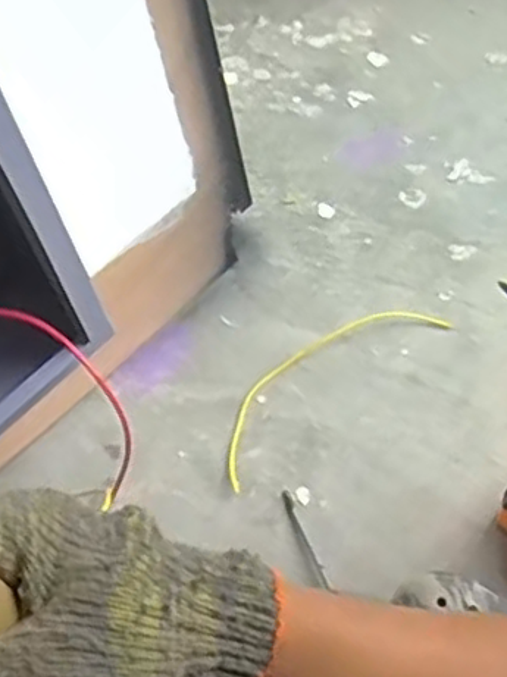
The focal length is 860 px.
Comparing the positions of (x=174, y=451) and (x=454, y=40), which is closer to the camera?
(x=174, y=451)

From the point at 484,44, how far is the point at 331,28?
0.698ft

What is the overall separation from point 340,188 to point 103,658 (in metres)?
0.791

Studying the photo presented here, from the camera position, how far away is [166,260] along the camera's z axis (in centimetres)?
86.3

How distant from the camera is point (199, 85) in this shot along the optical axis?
0.775m

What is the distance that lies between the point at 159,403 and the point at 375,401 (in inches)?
8.31

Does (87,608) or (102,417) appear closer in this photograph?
(87,608)

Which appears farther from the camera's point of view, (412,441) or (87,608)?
(412,441)

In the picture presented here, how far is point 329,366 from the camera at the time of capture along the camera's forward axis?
857 mm

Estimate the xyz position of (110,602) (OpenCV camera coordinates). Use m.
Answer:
(-0.045, 0.084, 0.281)

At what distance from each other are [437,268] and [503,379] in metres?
0.155

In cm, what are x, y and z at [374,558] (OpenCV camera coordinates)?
(10.5, 19.1, 74.2)

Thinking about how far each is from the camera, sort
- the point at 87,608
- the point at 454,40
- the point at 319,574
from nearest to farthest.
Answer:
the point at 87,608, the point at 319,574, the point at 454,40

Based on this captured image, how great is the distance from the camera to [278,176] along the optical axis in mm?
1022

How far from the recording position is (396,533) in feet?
2.490

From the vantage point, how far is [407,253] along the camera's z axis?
94.2cm

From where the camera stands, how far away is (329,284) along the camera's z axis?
3.021 feet

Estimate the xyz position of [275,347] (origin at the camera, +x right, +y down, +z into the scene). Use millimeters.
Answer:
(23, 9, 880)

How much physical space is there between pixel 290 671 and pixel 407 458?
0.492 metres

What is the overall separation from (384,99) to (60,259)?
66.8 centimetres

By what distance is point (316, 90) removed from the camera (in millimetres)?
1115

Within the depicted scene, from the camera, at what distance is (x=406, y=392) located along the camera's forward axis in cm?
83.7

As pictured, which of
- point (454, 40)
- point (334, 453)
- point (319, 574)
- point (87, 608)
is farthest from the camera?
point (454, 40)
